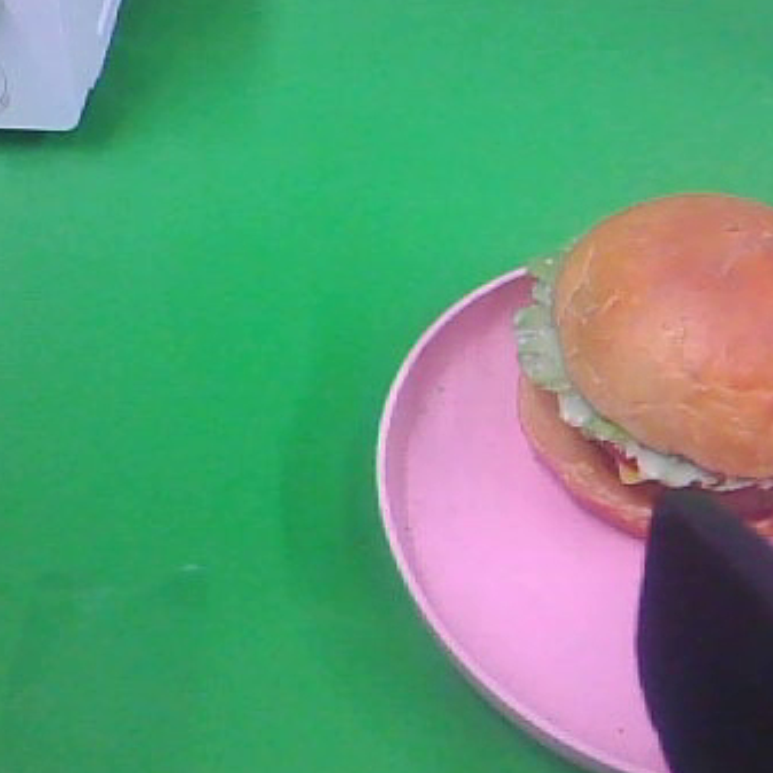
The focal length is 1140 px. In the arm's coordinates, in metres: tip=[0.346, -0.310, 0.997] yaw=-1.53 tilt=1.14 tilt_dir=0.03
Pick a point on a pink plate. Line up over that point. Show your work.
Pink plate: pixel (501, 551)
Spot straight below the gripper: below the image
Gap right in the image ~ 0.072 m
Gap up in the image ~ 0.136 m
Image right, in the arm's axes = (cos(yaw), sin(yaw)) = (cos(-1.53), sin(-1.53)) = (0.041, -0.999)
Image up, in the arm's axes = (-sin(yaw), cos(yaw)) = (0.999, 0.041)
Move = gap right * image right + gap up * image up = 0.072 * (0.041, -0.999) + 0.136 * (0.999, 0.041) = (0.139, -0.066) m
Target = tip + move = (0.346, -0.310) + (0.139, -0.066) = (0.485, -0.376) m
Length of the move = sqrt(0.139**2 + (-0.066)**2) = 0.154 m
Already lined up (within 0.02 m)? 0.154 >= 0.02, so no
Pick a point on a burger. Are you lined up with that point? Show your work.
Burger: pixel (716, 340)
Spot straight below the gripper: below the image
Gap right in the image ~ 0.127 m
Gap up in the image ~ 0.160 m
Image right, in the arm's axes = (cos(yaw), sin(yaw)) = (cos(-1.53), sin(-1.53)) = (0.041, -0.999)
Image up, in the arm's axes = (-sin(yaw), cos(yaw)) = (0.999, 0.041)
Move = gap right * image right + gap up * image up = 0.127 * (0.041, -0.999) + 0.160 * (0.999, 0.041) = (0.165, -0.120) m
Target = tip + move = (0.346, -0.310) + (0.165, -0.120) = (0.511, -0.430) m
Length of the move = sqrt(0.165**2 + (-0.120)**2) = 0.204 m
Lined up (within 0.02 m)? 0.204 >= 0.02, so no
